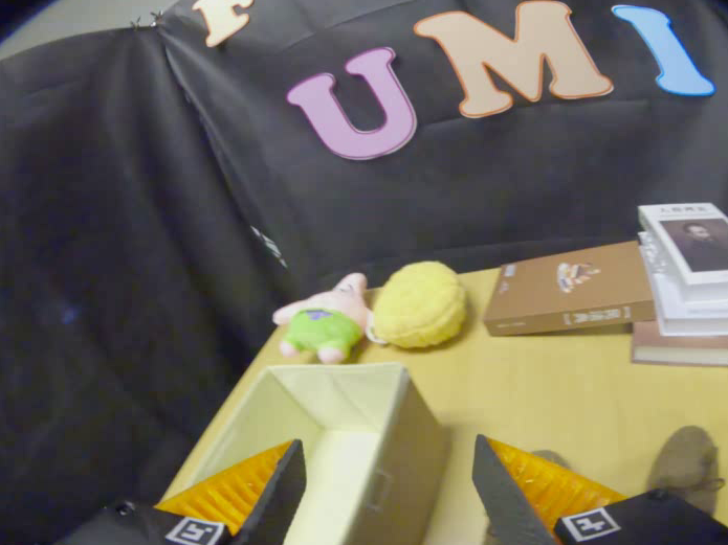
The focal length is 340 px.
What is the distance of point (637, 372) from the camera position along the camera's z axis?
0.332 metres

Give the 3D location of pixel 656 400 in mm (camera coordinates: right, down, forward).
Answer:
(361, 169, 281)

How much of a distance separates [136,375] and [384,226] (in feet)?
2.560

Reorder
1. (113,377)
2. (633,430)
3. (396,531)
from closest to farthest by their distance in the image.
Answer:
1. (396,531)
2. (633,430)
3. (113,377)

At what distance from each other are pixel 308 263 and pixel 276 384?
0.699 metres

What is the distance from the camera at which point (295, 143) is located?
897mm

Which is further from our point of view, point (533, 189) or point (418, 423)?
point (533, 189)

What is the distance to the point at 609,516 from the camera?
0.049 m

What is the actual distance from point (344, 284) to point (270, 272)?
1.207 feet

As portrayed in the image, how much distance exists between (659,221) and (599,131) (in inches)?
11.42

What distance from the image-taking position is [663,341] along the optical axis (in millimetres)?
312

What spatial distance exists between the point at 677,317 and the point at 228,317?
1.010 meters

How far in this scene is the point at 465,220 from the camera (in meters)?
0.850

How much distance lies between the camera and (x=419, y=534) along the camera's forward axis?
0.810 ft

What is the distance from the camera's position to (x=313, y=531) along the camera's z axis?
11.68 inches

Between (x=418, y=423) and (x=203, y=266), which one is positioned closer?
(x=418, y=423)

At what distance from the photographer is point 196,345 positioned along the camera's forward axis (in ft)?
2.677

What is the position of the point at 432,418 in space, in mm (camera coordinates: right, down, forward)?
(72, 181, 334)

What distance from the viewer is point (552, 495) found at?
74mm

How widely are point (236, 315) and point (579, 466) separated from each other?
36.47 inches

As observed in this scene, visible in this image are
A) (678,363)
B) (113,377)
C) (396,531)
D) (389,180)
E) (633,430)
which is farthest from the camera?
(389,180)

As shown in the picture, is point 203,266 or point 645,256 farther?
point 203,266

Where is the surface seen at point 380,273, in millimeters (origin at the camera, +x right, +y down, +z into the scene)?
(49, 3, 1027)
